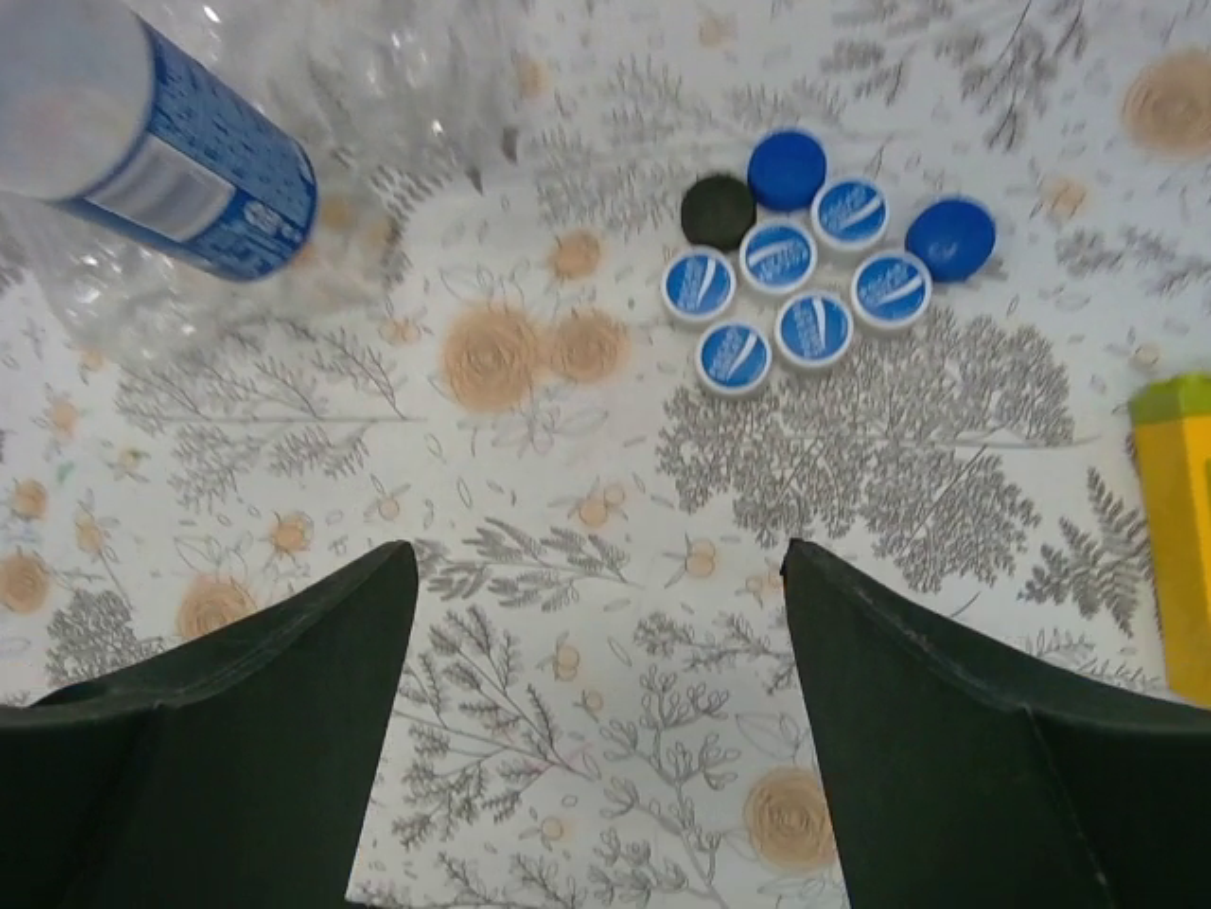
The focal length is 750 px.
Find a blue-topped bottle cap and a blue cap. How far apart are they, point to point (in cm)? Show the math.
Blue-topped bottle cap: at (814, 330), depth ≈ 27.6 cm
Blue cap: at (788, 165), depth ≈ 28.4 cm
Gap across the image ≈ 6.5 cm
Depth gap = 28.4 − 27.6 = 0.8 cm
Straight-line distance = √(gap across the image² + depth gap²) = √(6.5² + 0.8²) = 6.5 cm
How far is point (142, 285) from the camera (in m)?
0.34
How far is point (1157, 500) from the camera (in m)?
0.26
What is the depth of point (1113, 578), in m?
0.27
